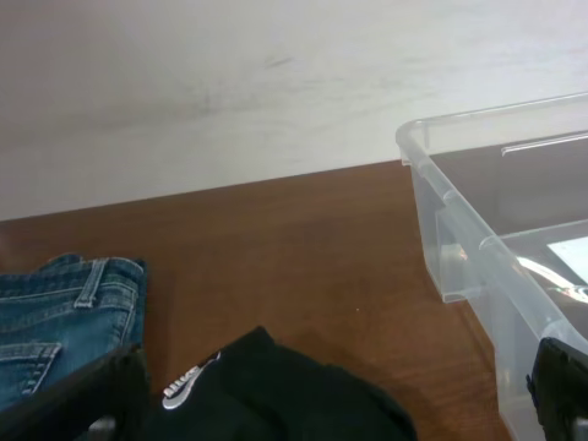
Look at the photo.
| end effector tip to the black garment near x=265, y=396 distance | 16.5 cm |
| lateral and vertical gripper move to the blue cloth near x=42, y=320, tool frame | left: 25.4 cm / down: 14.8 cm |
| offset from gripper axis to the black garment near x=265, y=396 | left: 4.7 cm / down: 12.6 cm |
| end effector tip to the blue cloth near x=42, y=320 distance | 35.0 cm |
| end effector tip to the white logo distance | 18.1 cm |
